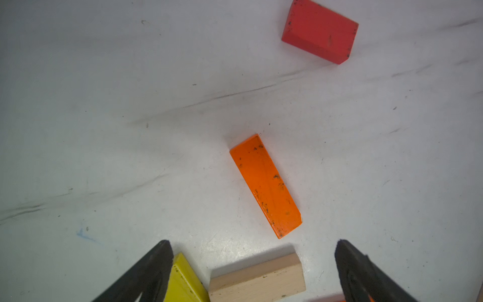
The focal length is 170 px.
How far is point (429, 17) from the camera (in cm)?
16.4
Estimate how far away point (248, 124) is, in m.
0.15
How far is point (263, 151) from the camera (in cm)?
14.3
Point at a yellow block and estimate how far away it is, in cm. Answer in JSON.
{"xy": [187, 290], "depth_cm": 14.9}
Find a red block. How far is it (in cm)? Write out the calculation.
Position in the image: (319, 30)
Opposite edges: (288, 16), (352, 44)
Apparent span = √((352 − 288)² + (44 − 16)²) = 70 px
Real span ≈ 6.0 cm
Depth = focal length × real span ÷ apparent span = 170 × 6.0 ÷ 70 = 14.6 cm
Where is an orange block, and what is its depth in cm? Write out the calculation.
Position in the image: (250, 155)
Opposite edges: (243, 142), (291, 230)
Apparent span = √((291 − 243)² + (230 − 142)²) = 100 px
Real span ≈ 8.7 cm
Depth = focal length × real span ÷ apparent span = 170 × 8.7 ÷ 100 = 14.8 cm
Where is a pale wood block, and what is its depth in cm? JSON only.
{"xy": [272, 280], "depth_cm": 15.8}
